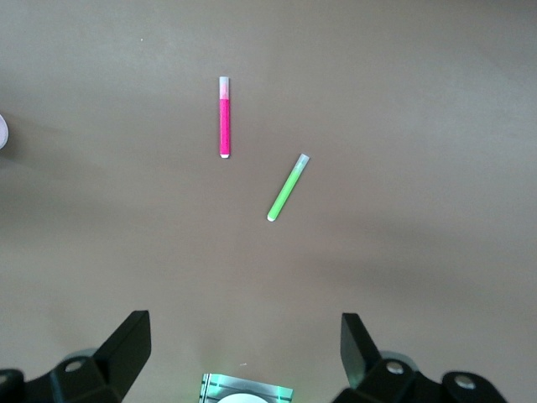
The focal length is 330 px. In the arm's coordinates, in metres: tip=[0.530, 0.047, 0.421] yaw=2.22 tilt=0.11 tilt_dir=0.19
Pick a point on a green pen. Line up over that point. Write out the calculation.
Green pen: at (286, 191)
Going straight down, the gripper lands at: (274, 184)
Error right in the image: about 0.022 m
Error up in the image: about -0.011 m
Image right, in the arm's axes = (cos(yaw), sin(yaw)) = (cos(2.22), sin(2.22)) = (-0.605, 0.797)
Image up, in the arm's axes = (-sin(yaw), cos(yaw)) = (-0.797, -0.605)
Move = error right * image right + error up * image up = 0.022 * (-0.605, 0.797) + (-0.011) * (-0.797, -0.605) = (-0.005, 0.024) m
Target = tip + move = (0.530, 0.047) + (-0.005, 0.024) = (0.525, 0.071) m
Length of the move = sqrt((-0.005)^2 + 0.024^2) = 0.025 m
Lined up already (within 0.02 m)? 0.025 >= 0.02, so no
